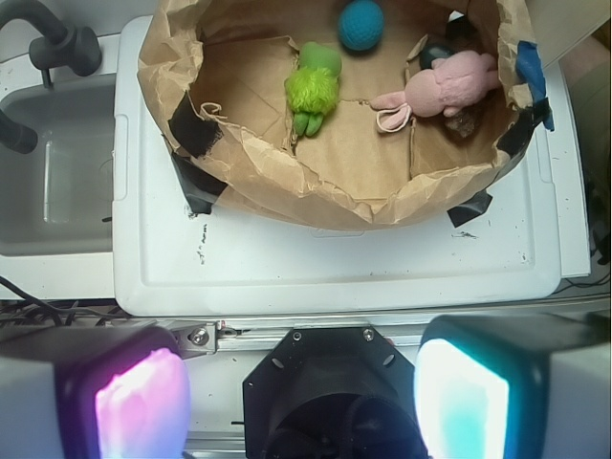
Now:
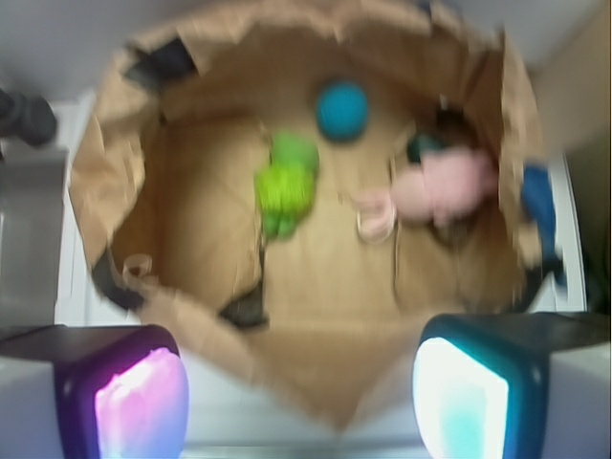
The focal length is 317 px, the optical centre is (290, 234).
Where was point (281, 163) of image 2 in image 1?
[309, 66]
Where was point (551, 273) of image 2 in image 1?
[540, 118]
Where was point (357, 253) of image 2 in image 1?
[376, 149]
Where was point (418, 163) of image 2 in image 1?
[429, 67]
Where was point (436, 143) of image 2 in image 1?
[446, 53]
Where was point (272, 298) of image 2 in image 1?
hidden
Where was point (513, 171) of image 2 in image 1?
[508, 49]
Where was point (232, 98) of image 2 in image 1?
[262, 17]
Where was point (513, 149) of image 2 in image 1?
[507, 29]
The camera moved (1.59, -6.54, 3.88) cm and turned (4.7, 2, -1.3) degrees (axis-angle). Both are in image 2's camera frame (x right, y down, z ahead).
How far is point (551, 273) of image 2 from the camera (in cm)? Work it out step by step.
Match in image 1: (540, 118)
Lens distortion: too large to triangulate
Estimated depth ≈ 13.2 cm
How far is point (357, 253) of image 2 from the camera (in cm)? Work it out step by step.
Match in image 1: (376, 149)
Lens distortion: small
With the camera's turn undone = (376, 149) rotated by (-4.7, -2, 1.3) degrees = (364, 179)
Disparity in y = 179 - 253 = -74 px
Pixels from centre = 179 - 234 = -55 px
Depth = (focal length * move down - pixels from centre * move ahead) / disparity = (317 * (-6.54) - (-55) * 3.88) / (-74) = (-2073.18 - (-213.4)) / (-74) = -1859.78 / (-74) = 25.1 cm
